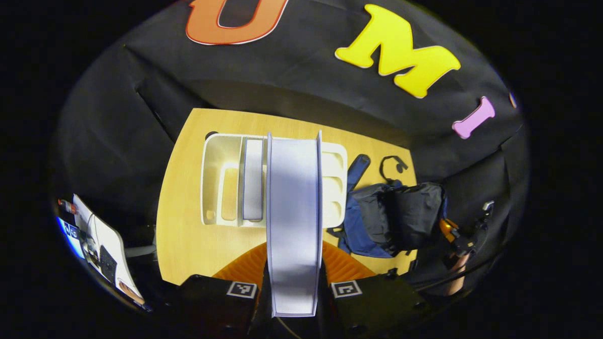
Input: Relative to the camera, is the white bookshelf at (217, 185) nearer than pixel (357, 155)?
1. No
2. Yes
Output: 2
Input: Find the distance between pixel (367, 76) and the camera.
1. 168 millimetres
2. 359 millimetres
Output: 2
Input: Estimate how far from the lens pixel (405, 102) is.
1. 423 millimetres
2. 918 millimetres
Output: 1
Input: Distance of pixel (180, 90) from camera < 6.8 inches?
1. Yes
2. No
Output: 2
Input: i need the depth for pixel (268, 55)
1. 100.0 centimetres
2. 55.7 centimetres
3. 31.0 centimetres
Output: 3
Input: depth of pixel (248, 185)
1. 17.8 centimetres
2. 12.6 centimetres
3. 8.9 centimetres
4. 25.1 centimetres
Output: 4
